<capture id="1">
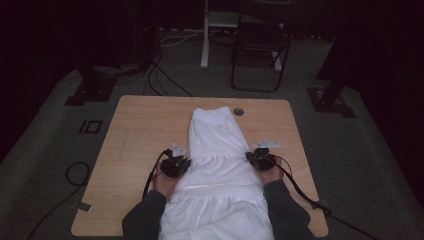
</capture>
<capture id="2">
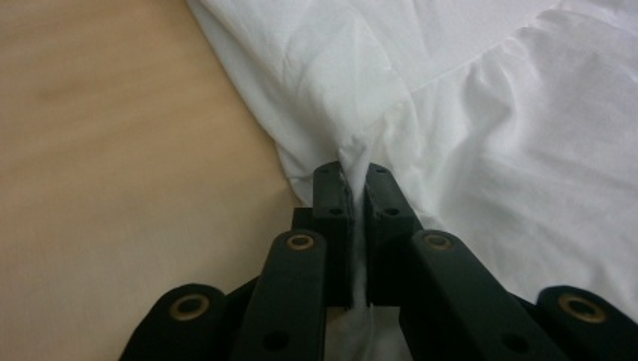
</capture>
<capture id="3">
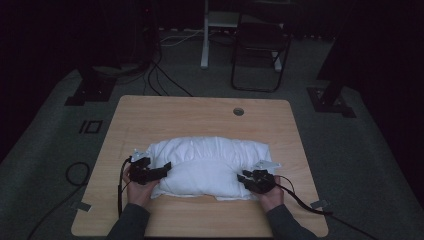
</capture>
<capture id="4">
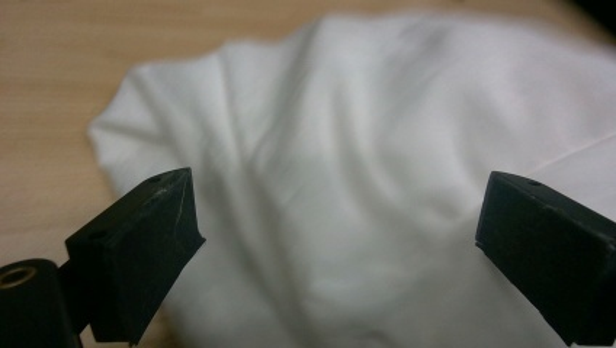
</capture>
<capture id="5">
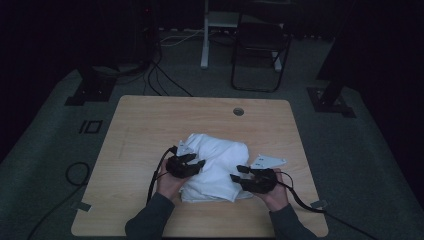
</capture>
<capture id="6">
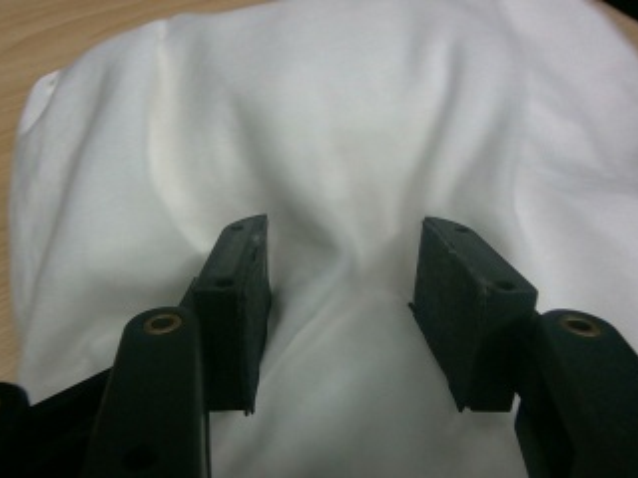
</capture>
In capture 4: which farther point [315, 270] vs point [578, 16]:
point [578, 16]
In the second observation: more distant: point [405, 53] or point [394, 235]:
point [405, 53]
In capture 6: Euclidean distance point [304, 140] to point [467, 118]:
4.6 centimeters
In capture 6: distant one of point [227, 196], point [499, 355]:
point [227, 196]
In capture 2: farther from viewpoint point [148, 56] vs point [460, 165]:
point [148, 56]
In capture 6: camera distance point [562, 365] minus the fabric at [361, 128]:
-5.1 centimeters
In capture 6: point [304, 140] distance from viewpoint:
10.9 centimeters
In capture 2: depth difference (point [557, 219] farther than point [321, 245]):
3.9 centimeters
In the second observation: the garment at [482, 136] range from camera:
12.5 centimeters
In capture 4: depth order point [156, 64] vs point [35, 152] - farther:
point [156, 64]
